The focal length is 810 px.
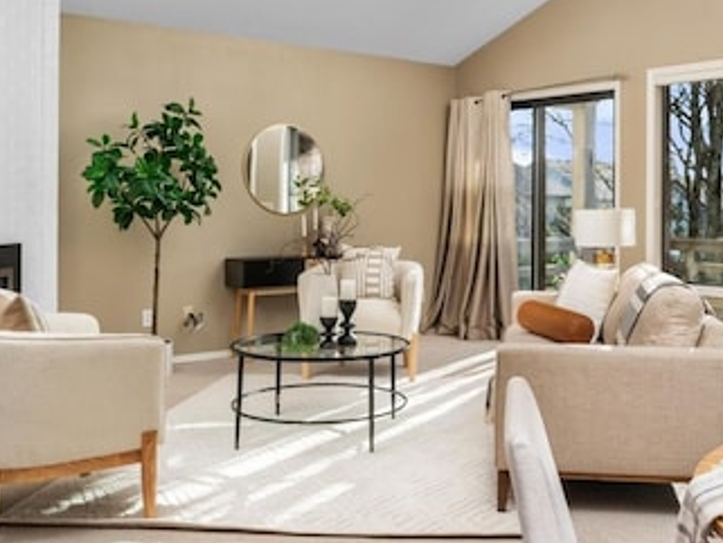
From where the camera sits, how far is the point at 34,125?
502 cm

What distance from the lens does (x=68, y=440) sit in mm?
2951

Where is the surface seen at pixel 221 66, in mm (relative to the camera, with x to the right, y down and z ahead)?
(-1015, -1532, 6129)

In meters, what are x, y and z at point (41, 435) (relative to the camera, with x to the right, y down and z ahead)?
(-1.04, 0.54, 2.92)

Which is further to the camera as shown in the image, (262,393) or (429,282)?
(429,282)

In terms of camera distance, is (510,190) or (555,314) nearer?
(555,314)

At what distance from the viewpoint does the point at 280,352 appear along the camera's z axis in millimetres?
3887

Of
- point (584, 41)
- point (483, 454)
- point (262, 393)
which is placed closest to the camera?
point (483, 454)

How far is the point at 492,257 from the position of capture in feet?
22.2

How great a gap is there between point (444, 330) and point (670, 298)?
4.03m

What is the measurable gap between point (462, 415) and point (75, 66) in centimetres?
346

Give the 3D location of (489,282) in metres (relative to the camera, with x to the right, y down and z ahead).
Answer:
(1.10, 0.09, 6.77)

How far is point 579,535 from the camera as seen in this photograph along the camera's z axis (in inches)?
111

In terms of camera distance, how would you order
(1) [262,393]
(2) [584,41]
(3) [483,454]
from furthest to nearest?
1. (2) [584,41]
2. (1) [262,393]
3. (3) [483,454]

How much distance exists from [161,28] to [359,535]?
4223mm

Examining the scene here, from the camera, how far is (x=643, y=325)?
3.12m

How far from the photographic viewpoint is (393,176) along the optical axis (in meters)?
6.99

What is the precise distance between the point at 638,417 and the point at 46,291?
3711mm

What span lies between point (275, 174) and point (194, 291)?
1078 mm

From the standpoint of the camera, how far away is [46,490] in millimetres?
3439

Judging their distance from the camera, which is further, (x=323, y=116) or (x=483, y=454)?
(x=323, y=116)

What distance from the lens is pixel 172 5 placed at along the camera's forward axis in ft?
18.2

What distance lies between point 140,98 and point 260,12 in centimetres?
102
